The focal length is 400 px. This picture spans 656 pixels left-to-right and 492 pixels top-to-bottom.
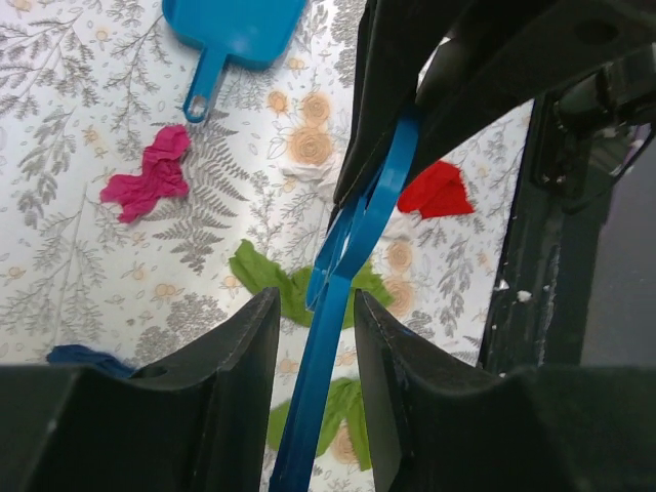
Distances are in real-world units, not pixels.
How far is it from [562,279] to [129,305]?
1.506 ft

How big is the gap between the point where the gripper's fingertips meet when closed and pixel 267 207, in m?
0.249

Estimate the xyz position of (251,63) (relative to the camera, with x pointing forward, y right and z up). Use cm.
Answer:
(37.9, -6.5, 17.7)

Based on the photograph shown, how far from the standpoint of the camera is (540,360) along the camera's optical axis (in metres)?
0.442

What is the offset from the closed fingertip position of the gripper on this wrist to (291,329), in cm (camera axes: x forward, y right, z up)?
(23.1, -2.5, -5.7)

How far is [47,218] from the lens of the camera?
34.1 centimetres

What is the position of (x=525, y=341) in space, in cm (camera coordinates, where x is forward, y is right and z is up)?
(44.1, 22.7, -10.2)

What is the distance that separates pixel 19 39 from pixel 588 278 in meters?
0.630

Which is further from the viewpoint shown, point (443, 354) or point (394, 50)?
point (394, 50)

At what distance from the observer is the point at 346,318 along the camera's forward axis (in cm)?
38.7

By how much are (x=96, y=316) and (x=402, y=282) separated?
0.285 meters

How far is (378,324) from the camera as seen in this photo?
0.348ft

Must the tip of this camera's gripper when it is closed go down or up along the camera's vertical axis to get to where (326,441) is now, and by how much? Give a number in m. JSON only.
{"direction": "down", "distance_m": 0.147}

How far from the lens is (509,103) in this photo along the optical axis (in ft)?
0.361

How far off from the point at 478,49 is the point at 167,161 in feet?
1.008

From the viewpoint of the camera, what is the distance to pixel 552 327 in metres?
0.450

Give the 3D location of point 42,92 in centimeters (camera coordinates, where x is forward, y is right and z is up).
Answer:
(34.9, -24.4, 13.8)

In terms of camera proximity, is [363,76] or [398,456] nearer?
[398,456]

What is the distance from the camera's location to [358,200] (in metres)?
0.162

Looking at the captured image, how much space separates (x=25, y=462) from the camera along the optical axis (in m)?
0.029

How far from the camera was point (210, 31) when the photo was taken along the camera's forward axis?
384 mm

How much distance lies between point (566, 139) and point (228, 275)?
0.418 metres

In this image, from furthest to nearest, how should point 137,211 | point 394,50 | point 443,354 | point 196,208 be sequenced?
point 196,208
point 137,211
point 394,50
point 443,354

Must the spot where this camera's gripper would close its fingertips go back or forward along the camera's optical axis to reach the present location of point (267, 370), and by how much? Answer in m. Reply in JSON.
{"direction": "back", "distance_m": 0.025}

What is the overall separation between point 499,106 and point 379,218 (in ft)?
0.154

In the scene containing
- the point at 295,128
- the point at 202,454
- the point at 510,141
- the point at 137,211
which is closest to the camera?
the point at 202,454
